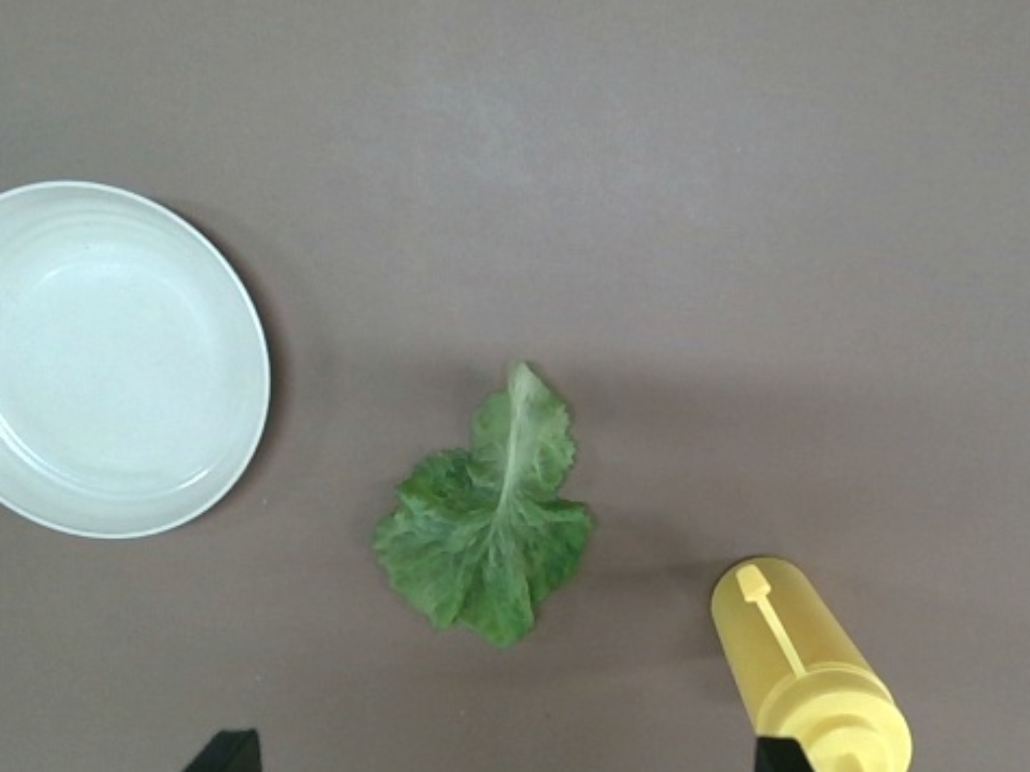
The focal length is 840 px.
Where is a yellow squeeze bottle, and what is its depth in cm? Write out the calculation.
Position in the image: (810, 690)
Edges: (756, 728), (858, 652)
Apparent size = sqrt((858 - 756)^2 + (728 - 652)^2) = 127 px
Physical size ≈ 5.9 cm
Distance = focal length * physical size / apparent size = 840 * 5.9 / 127 = 39.0 cm
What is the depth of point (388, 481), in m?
0.500
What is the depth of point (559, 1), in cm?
43.8
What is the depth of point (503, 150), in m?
0.455
